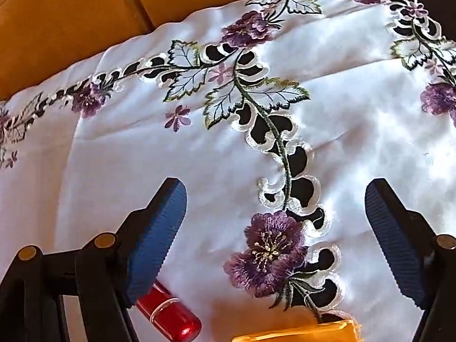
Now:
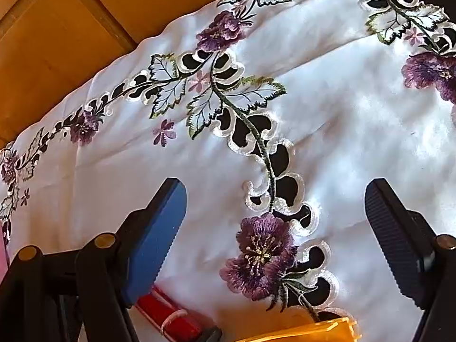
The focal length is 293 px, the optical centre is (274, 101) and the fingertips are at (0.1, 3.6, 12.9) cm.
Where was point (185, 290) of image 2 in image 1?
[182, 279]
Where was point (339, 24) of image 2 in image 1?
[365, 43]
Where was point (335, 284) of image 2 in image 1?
[342, 287]
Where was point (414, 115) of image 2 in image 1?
[428, 137]
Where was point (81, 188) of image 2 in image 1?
[77, 160]
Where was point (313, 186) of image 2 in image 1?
[329, 190]
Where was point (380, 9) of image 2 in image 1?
[405, 36]
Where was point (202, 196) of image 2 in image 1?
[212, 187]
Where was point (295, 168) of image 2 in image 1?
[313, 171]
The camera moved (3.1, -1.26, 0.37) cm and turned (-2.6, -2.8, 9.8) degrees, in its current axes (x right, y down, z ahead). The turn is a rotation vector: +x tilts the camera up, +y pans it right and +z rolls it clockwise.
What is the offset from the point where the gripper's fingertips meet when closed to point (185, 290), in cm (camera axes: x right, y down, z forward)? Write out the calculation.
In image 1: (182, 279)
Lens distortion: too large to triangulate
Estimated depth ≈ 17.7 cm
Right of the camera ≈ -6.6 cm
Down from the camera ≈ 14.0 cm
From the fingertips = (right, down, depth) - fingertips = (-6.6, 14.0, 17.7) - (0.1, 3.6, 12.9) = (-6.7, 10.4, 4.8) cm
Would closing now pinch that exact spot? no
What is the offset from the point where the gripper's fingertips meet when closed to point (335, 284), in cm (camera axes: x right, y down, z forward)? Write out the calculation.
In image 1: (342, 287)
Lens distortion: too large to triangulate
Estimated depth ≈ 15.3 cm
Right of the camera ≈ 3.7 cm
Down from the camera ≈ 11.2 cm
From the fingertips = (right, down, depth) - fingertips = (3.7, 11.2, 15.3) - (0.1, 3.6, 12.9) = (3.6, 7.6, 2.4) cm
Would closing now pinch that exact spot? no
